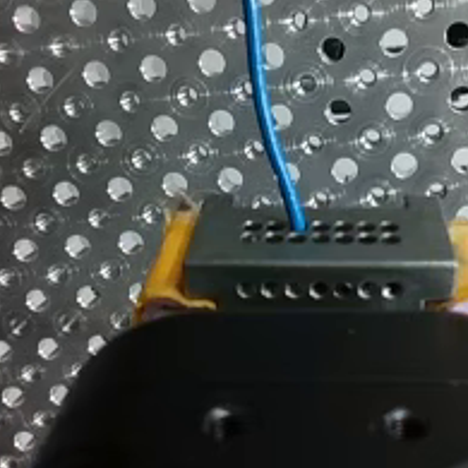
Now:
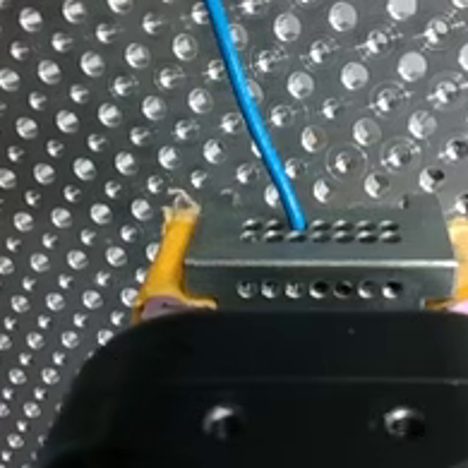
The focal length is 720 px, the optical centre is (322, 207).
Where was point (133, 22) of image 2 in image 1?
out of view
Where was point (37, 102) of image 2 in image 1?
out of view
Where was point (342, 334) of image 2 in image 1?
on the gripper
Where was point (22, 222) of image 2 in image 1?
out of view
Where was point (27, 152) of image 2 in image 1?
out of view
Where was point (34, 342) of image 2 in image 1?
out of view
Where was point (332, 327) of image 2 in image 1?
on the gripper
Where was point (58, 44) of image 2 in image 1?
out of view
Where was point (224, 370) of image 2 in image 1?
on the gripper
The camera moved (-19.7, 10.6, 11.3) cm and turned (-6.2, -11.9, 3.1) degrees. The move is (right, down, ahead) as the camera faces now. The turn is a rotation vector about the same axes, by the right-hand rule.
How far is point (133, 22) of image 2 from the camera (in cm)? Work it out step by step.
Same point in image 1: out of view, so can't triangulate
Depth ≈ 26.4 cm
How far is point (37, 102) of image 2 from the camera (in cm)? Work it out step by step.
Same point in image 1: out of view, so can't triangulate
Depth ≈ 29.2 cm
